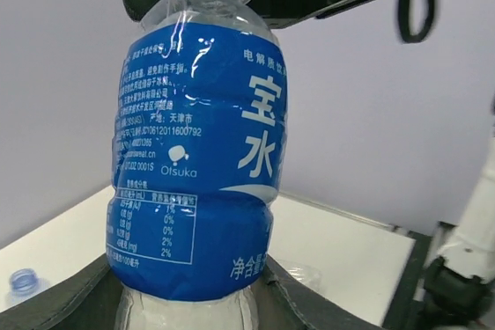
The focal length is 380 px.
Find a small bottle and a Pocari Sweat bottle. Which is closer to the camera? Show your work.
Small bottle: at (27, 286), depth ≈ 46.9 cm
Pocari Sweat bottle: at (198, 145), depth ≈ 9.2 cm
Comparison: 9.2 < 46.9
Answer: Pocari Sweat bottle
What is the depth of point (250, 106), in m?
0.095
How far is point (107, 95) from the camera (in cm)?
90.4
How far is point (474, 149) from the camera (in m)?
0.705
